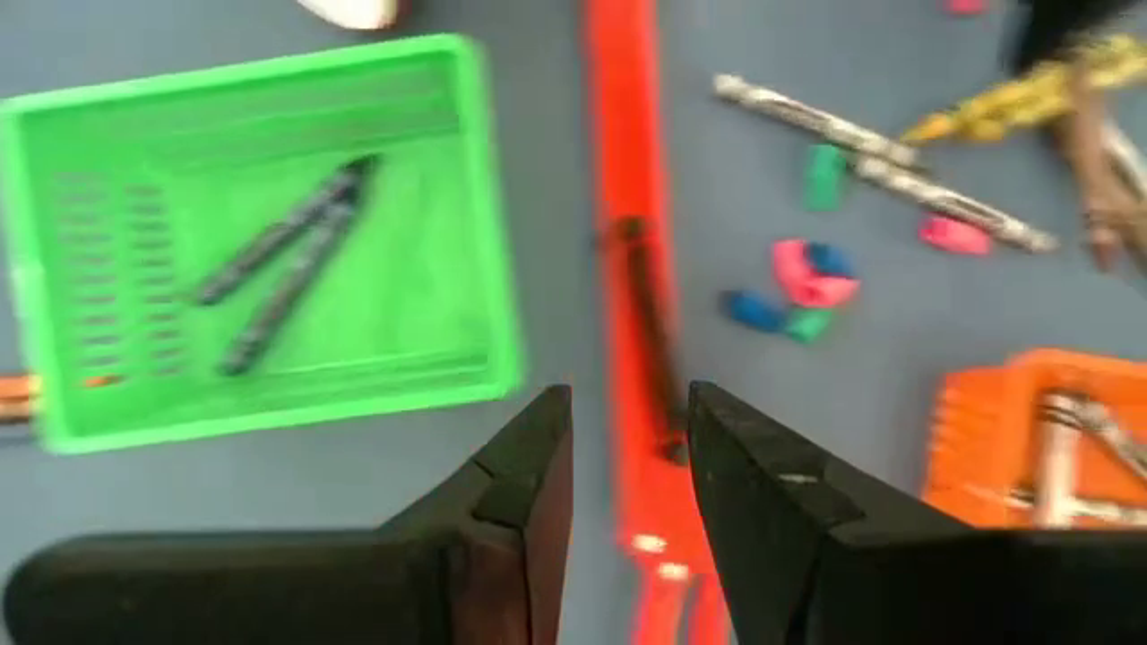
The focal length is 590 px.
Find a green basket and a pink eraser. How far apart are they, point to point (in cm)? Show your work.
Green basket: pixel (156, 163), depth ≈ 22.3 cm
Pink eraser: pixel (950, 233), depth ≈ 22.1 cm
Offset across the image ≈ 30.6 cm
Depth offset = 22.3 - 22.1 = 0.2 cm
Straight-line distance = √(offset across the image² + depth offset²) = √(30.6² + 0.2²) = 30.6 cm
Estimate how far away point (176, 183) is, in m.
0.232
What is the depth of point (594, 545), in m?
0.236
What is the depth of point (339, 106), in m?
0.201
